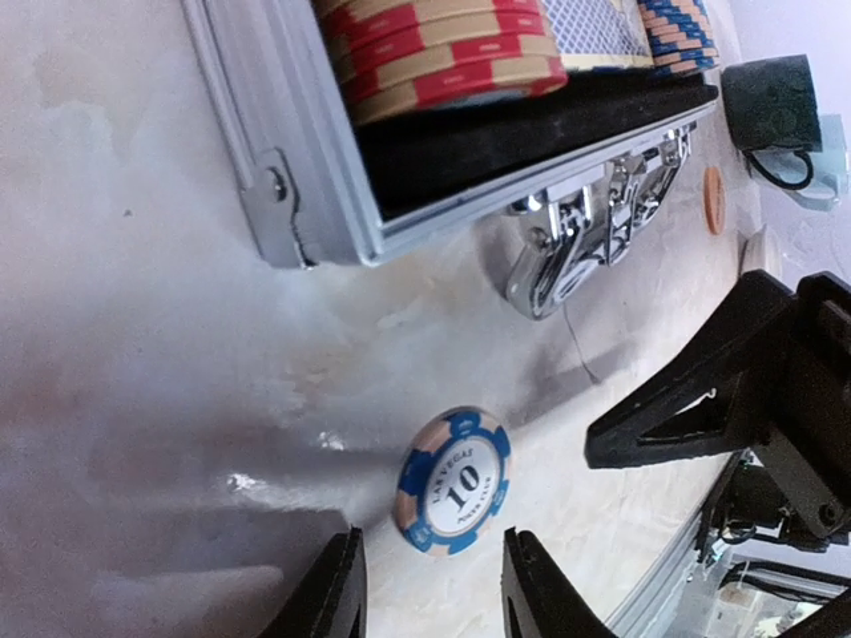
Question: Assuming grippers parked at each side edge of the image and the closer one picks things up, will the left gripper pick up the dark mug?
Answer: No.

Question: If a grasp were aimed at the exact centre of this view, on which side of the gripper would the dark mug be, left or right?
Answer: Right.

